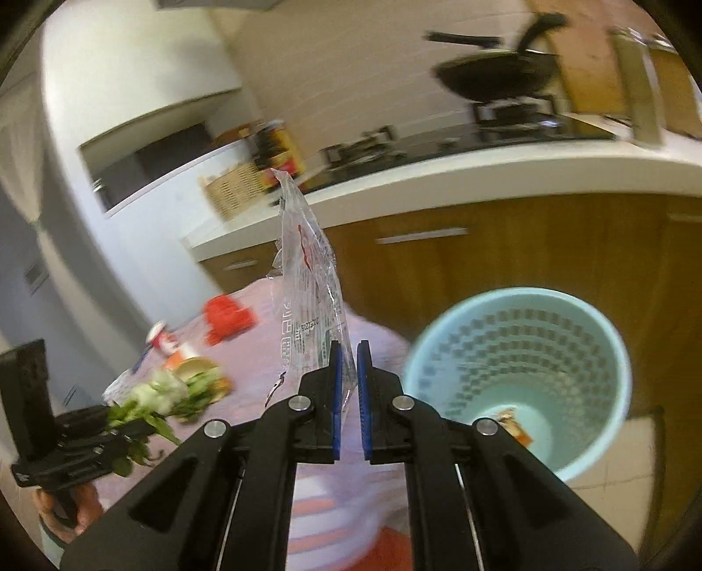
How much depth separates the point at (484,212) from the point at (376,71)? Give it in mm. Roughly 359 millimeters.
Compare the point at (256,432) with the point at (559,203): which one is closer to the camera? The point at (256,432).
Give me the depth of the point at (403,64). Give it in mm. Roughly 651 millimeters.
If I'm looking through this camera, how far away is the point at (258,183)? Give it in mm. Roughly 872 millimeters.
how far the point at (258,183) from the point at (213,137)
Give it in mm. Roughly 603 millimeters.
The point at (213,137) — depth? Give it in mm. Roughly 1117 millimeters.
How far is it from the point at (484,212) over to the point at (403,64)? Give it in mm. Roughly 689 millimeters.
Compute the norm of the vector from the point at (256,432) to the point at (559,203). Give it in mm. Roughly 407 millimeters.
